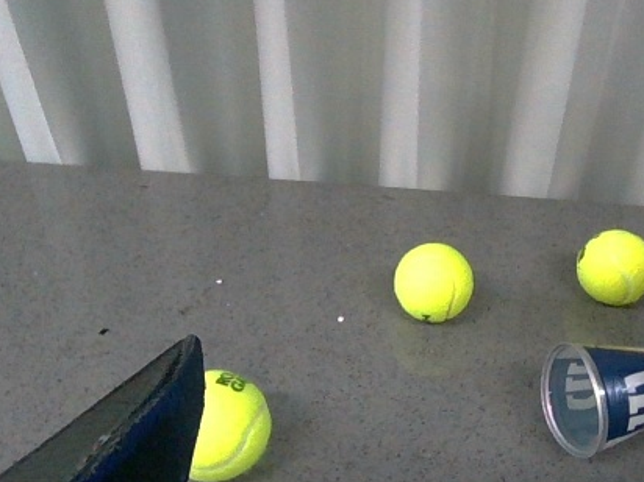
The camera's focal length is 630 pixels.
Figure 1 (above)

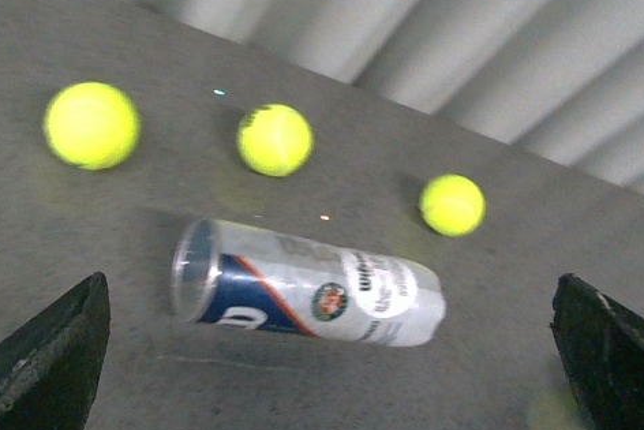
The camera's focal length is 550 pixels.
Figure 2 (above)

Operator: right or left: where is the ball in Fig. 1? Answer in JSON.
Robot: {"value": "right"}
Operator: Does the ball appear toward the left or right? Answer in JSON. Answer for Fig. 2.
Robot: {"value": "left"}
